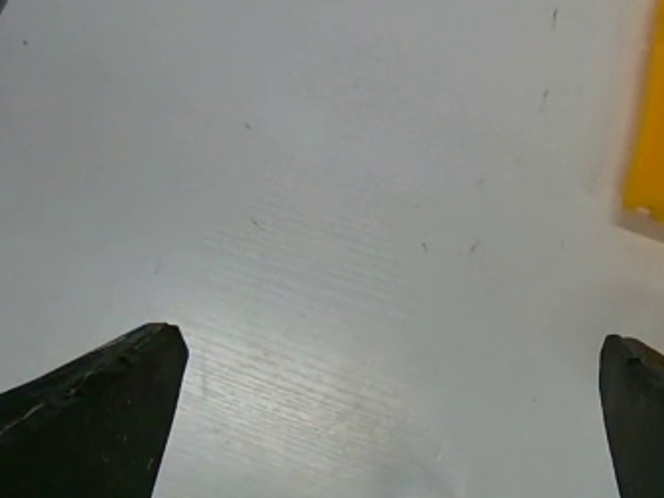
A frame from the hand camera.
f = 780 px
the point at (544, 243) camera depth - 422 millimetres
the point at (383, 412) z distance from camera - 392 millimetres
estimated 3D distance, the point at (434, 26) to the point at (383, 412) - 228 millimetres
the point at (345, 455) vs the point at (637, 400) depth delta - 266 millimetres
